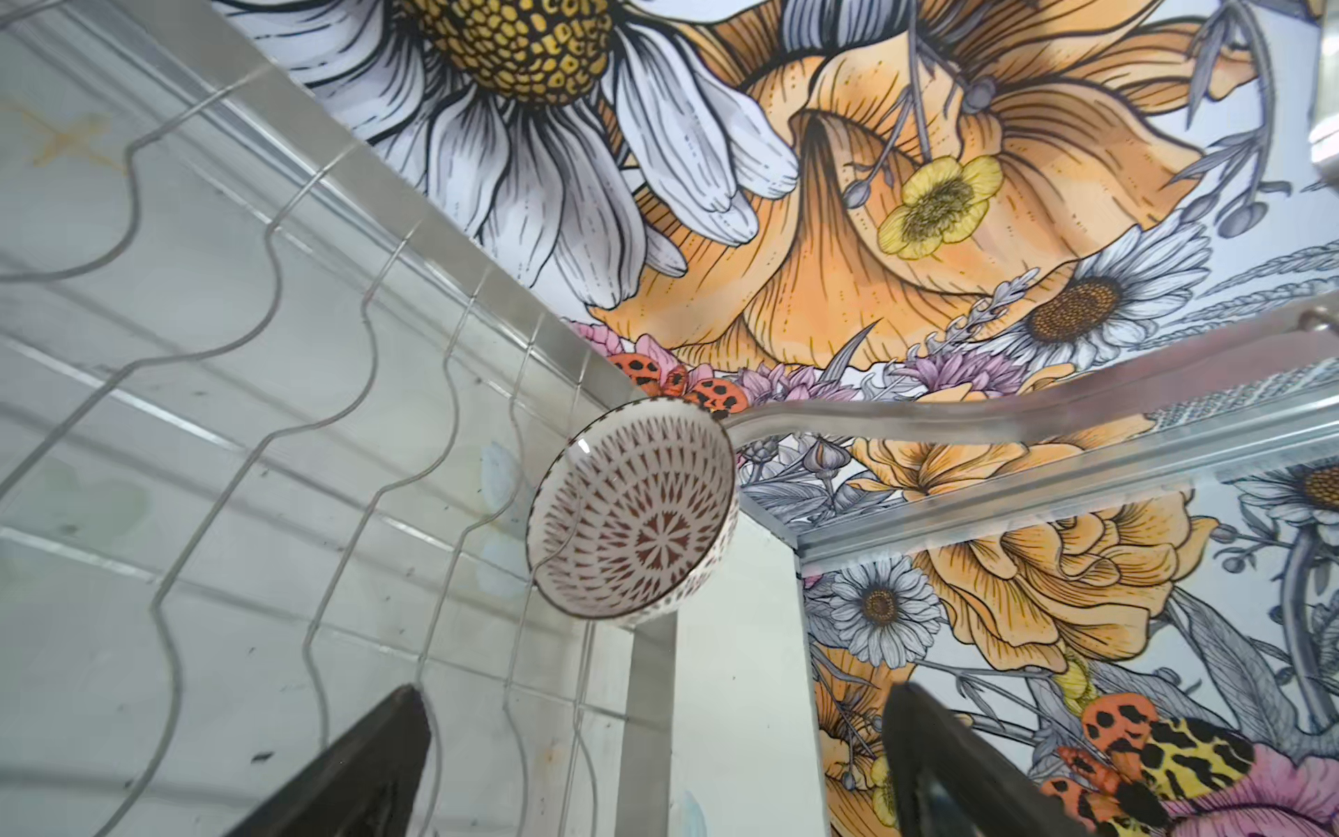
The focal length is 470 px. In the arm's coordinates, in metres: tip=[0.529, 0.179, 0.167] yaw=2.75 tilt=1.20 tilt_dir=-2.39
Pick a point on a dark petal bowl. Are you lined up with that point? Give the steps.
Dark petal bowl: pixel (630, 522)
Going straight down, the gripper lands at: (358, 733)
Gap right in the picture ≈ 0.098 m
Gap up in the picture ≈ 0.099 m
Picture right, in the arm's axes = (cos(yaw), sin(yaw)) = (cos(2.75), sin(2.75)) = (-0.924, 0.382)
Picture up, in the arm's axes = (-sin(yaw), cos(yaw)) = (-0.382, -0.924)
Move = gap right × picture right + gap up × picture up = 0.098 × (-0.924, 0.382) + 0.099 × (-0.382, -0.924) = (-0.128, -0.054) m
Target = tip + move = (0.529, 0.179) + (-0.128, -0.054) = (0.401, 0.125) m
Distance to move = √((-0.128)² + (-0.054)²) = 0.139 m
Lined up (within 0.02 m)? 0.139 ≥ 0.02, so no
